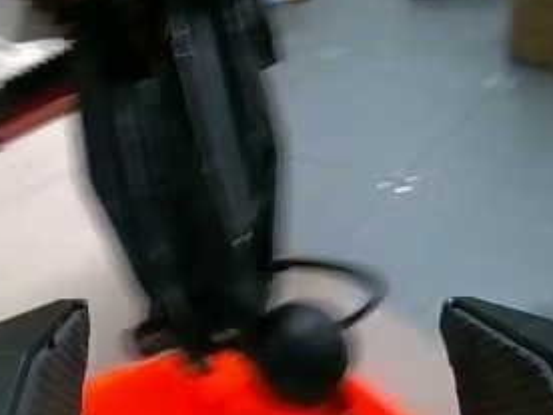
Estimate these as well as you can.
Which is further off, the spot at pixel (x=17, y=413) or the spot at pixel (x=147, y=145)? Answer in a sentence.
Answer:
The spot at pixel (x=147, y=145), it's more distant.
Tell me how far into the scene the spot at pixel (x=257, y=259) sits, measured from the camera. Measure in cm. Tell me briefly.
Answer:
Somewhere near 13.8 cm.
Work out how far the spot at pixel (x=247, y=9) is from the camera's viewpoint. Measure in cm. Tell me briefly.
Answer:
Roughly 15.4 cm.
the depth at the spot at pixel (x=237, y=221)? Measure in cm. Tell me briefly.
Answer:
13.5 cm.
